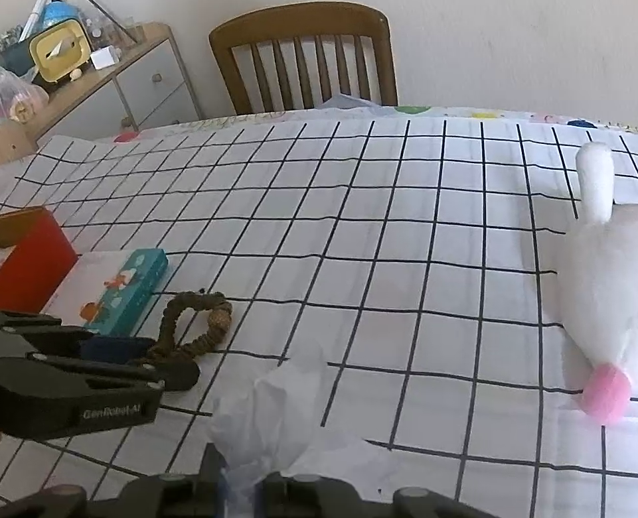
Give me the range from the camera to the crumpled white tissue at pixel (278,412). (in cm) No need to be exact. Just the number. 12
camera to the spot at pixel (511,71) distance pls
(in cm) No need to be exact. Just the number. 109
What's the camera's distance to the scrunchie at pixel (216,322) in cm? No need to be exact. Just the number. 31
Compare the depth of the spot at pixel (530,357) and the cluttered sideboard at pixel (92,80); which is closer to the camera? spot at pixel (530,357)
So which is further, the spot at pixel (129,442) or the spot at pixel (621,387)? spot at pixel (129,442)
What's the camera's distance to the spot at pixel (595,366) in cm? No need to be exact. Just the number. 23
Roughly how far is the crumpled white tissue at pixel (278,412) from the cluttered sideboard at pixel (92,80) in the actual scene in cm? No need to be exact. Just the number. 103
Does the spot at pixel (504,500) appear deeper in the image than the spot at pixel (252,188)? nope
